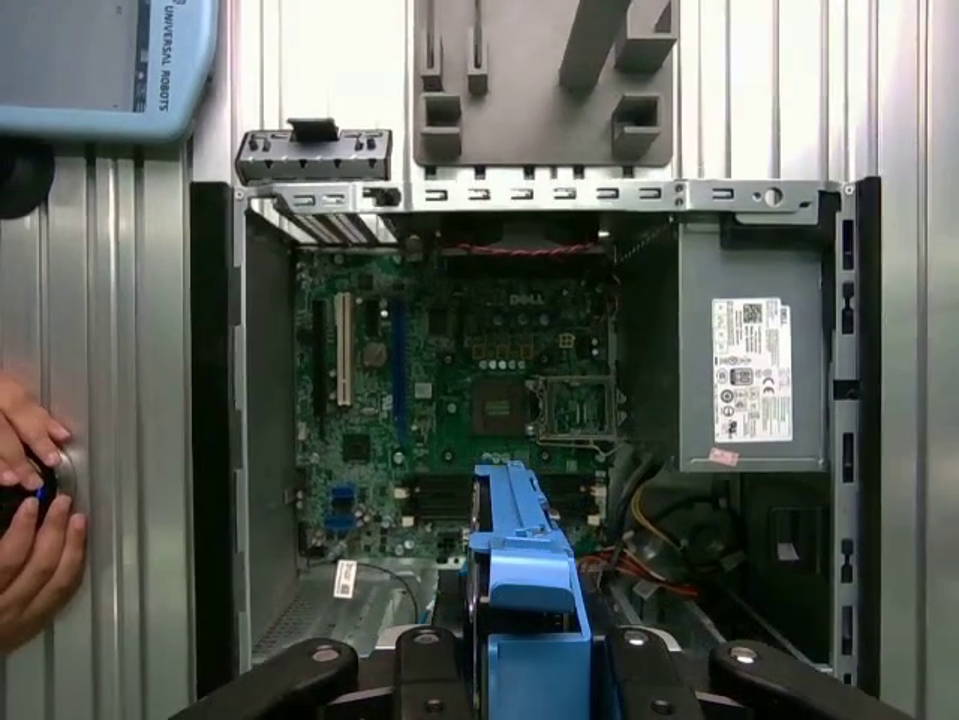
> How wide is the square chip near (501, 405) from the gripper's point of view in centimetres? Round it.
4 cm.
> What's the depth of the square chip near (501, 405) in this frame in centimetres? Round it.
46 cm.
